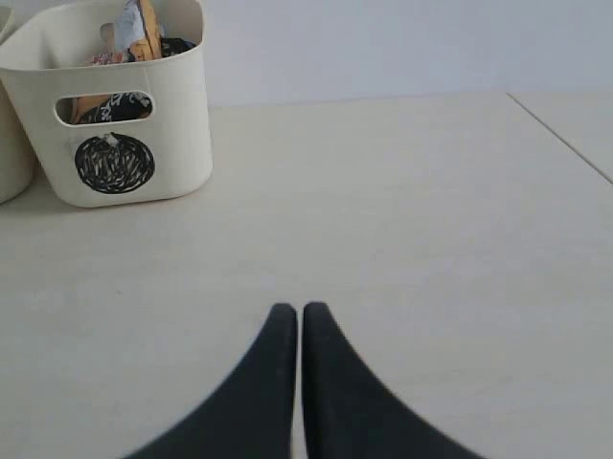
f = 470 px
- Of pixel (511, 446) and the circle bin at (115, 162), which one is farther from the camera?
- The circle bin at (115, 162)
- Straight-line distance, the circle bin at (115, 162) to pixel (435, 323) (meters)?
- Approximately 0.313 m
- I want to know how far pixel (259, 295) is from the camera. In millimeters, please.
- Approximately 368 mm
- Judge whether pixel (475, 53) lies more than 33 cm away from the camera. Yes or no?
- Yes
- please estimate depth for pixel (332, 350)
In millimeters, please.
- Approximately 91 mm
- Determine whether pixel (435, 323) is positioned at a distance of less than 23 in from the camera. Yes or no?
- Yes
